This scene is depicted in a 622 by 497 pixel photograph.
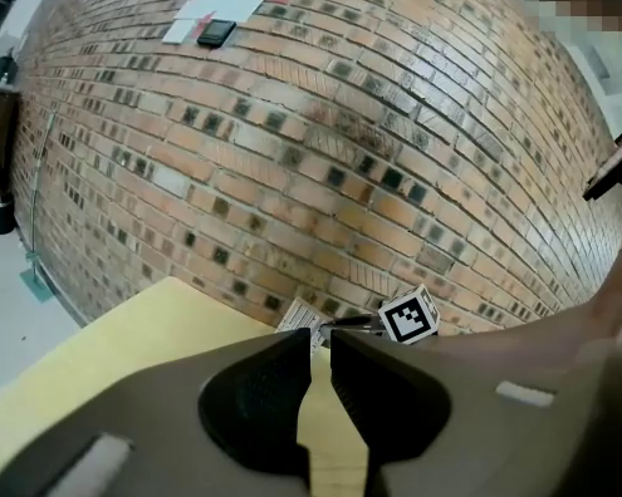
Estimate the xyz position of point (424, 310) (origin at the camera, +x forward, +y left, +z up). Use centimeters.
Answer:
(23.4, -15.7, -8.9)

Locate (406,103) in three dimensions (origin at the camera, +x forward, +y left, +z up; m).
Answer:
(0.350, -0.226, 0.347)

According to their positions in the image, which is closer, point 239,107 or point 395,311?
point 395,311

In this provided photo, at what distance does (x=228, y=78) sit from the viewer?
349mm

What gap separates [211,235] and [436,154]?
0.60m

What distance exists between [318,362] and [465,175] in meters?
0.64

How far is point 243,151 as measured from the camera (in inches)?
15.86

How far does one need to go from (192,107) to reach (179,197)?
24.1 centimetres

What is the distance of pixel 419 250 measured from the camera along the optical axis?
44.8 cm

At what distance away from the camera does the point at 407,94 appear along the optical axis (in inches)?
13.50

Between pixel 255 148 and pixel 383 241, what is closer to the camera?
pixel 255 148

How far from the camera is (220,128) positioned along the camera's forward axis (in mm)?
388

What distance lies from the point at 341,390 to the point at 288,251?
0.39 m

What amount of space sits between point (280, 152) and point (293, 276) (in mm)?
304

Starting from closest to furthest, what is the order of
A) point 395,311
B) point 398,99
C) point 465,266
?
1. point 395,311
2. point 398,99
3. point 465,266

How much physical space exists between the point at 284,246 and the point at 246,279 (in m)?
0.14

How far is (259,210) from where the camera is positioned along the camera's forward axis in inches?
17.33

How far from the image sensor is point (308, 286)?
488mm

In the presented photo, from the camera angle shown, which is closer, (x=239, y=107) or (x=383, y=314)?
(x=383, y=314)

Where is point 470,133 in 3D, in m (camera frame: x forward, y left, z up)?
(0.354, -0.419, 0.302)

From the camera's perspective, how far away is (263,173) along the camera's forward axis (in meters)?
0.42

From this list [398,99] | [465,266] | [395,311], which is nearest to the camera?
[395,311]

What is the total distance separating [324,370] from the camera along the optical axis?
451mm
